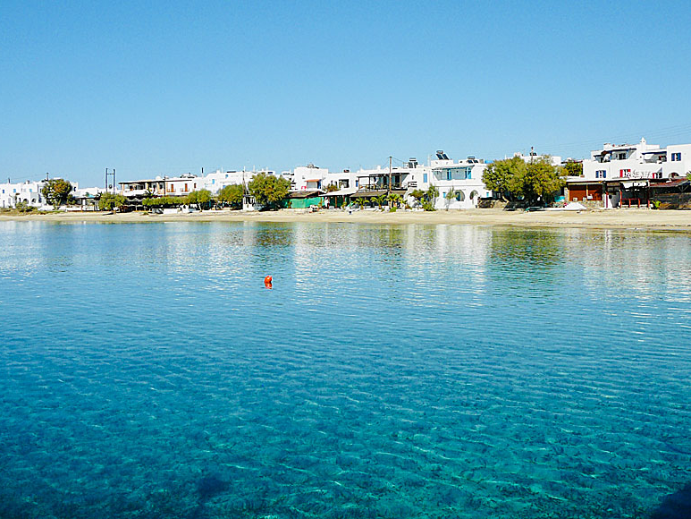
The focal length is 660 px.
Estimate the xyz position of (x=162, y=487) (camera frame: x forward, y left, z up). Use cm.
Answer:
(970, 268, -332)

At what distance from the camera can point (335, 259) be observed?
40.5 metres

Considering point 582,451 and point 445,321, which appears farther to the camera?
point 445,321

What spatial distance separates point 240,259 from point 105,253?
12.7 m

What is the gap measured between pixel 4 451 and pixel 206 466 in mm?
3499

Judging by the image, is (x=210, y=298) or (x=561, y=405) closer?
(x=561, y=405)

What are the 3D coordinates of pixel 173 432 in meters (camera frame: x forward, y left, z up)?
(11.78, 3.04, -3.07)

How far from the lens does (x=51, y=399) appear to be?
13558mm

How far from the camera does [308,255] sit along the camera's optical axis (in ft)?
142

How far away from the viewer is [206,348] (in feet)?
58.4

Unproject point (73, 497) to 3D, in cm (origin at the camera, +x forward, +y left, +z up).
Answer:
(937, 383, -336)

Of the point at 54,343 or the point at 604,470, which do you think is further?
the point at 54,343

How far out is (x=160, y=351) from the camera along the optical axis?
17.6 m

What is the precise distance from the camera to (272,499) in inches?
367

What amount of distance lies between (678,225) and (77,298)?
54.9m

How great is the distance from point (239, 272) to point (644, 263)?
21365 mm

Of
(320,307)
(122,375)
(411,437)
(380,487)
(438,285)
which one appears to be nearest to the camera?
(380,487)

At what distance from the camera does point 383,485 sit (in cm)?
978

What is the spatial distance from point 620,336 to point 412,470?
10.8 m

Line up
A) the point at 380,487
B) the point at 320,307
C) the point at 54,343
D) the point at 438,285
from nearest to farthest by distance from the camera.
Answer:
the point at 380,487 → the point at 54,343 → the point at 320,307 → the point at 438,285

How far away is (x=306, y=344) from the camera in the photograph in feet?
59.2

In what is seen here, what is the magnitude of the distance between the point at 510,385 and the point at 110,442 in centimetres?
814

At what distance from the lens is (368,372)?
15360 mm
